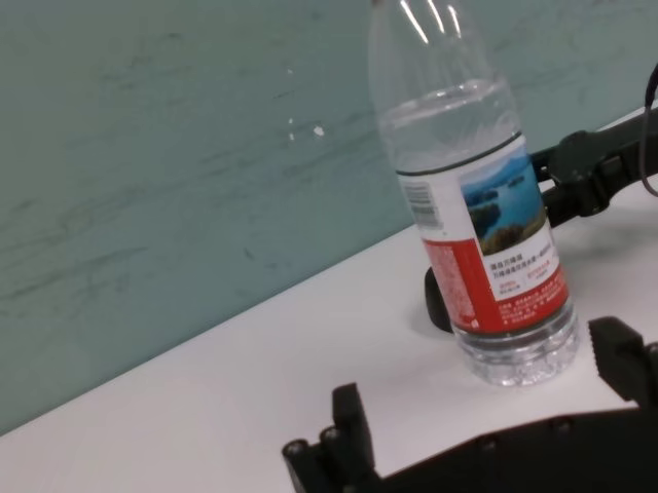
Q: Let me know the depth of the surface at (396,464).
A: Approximately 0.303 m
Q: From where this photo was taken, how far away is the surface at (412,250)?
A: Approximately 0.557 m
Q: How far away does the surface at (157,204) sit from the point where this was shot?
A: Approximately 0.523 m
